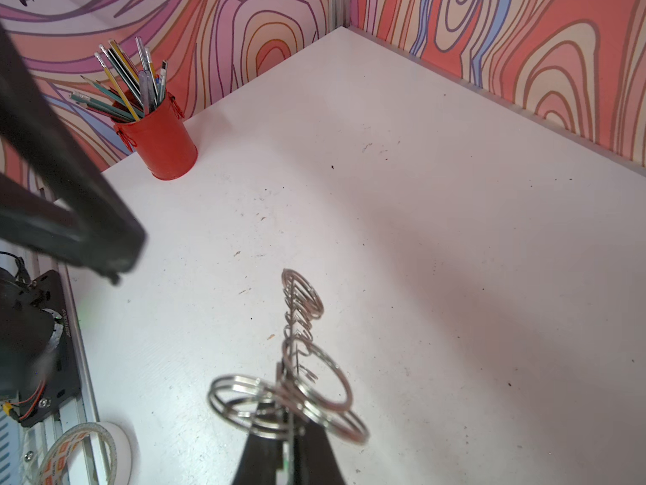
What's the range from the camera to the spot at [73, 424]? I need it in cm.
Depth: 29.4 cm.
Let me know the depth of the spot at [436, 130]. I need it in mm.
487 mm or so.
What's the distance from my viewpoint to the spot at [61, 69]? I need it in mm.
The spot at [61, 69] sits about 404 mm away.
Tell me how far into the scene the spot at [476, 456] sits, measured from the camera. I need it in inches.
Somewhere near 11.2 in.
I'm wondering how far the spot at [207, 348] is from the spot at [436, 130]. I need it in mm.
Just about 457 mm.
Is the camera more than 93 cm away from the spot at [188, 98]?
Nope
